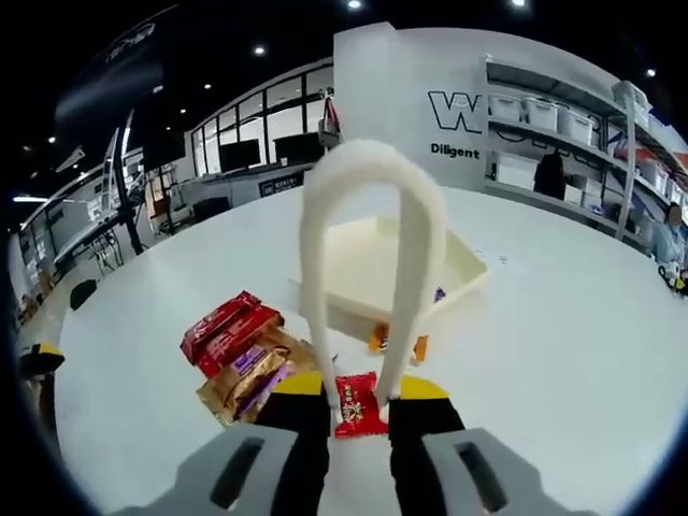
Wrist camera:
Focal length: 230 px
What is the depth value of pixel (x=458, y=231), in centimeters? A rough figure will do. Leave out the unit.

40

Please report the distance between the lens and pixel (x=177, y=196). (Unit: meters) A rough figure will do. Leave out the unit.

3.39

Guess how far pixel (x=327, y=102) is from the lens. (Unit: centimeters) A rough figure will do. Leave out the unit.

236

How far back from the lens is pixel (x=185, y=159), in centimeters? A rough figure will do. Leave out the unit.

396

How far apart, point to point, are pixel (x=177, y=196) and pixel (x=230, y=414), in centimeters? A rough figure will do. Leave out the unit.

512

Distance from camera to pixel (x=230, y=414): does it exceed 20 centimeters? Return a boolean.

False

